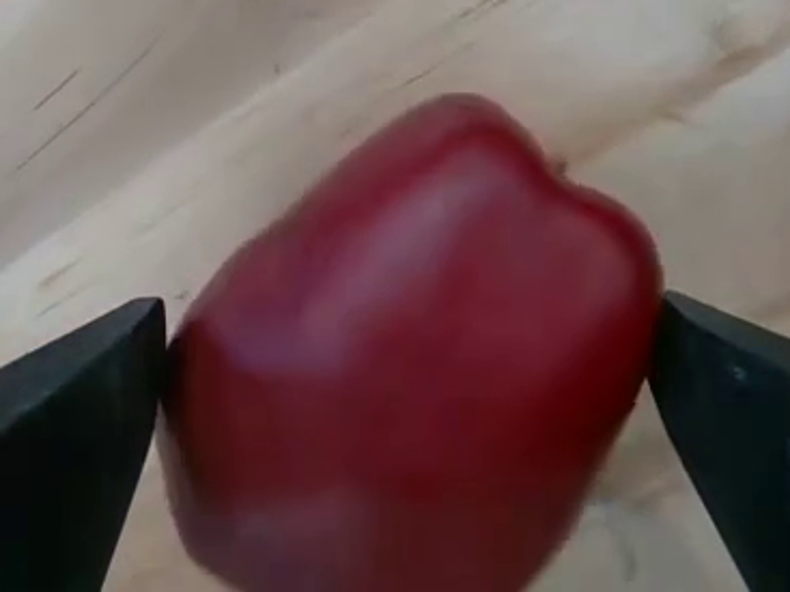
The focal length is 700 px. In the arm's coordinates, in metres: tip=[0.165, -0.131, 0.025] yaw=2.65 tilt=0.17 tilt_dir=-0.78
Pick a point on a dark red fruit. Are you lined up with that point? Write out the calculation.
Dark red fruit: at (407, 345)
Where the gripper would land: (418, 326)
Offset right in the picture ≈ -0.001 m
Offset up in the picture ≈ 0.005 m, ignoring height (the point only appears below the landing spot because of the viewpoint)
Picture right, in the arm's axes = (cos(yaw), sin(yaw)) = (cos(2.65), sin(2.65)) = (-0.882, 0.472)
Picture up, in the arm's axes = (-sin(yaw), cos(yaw)) = (-0.472, -0.882)
Move = offset right × picture right + offset up × picture up = -0.001 × (-0.882, 0.472) + 0.005 × (-0.472, -0.882) = (-0.001, -0.005) m
New position = tip + move = (0.165, -0.131) + (-0.001, -0.005) = (0.164, -0.136) m
Length of the move = √((-0.001)² + (-0.005)²) = 0.005 m
Lined up (within 0.02 m)? 0.005 < 0.02, so yes
